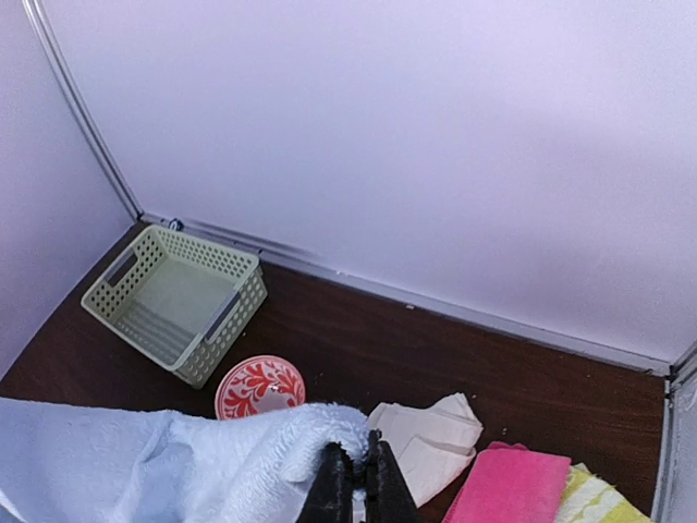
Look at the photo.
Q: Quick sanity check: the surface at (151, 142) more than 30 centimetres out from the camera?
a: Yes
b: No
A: a: Yes
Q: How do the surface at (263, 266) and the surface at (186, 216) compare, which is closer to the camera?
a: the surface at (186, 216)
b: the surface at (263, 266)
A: b: the surface at (263, 266)
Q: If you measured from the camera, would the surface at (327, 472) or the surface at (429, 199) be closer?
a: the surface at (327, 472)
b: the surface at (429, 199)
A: a: the surface at (327, 472)
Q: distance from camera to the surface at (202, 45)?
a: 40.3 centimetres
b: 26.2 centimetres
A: a: 40.3 centimetres
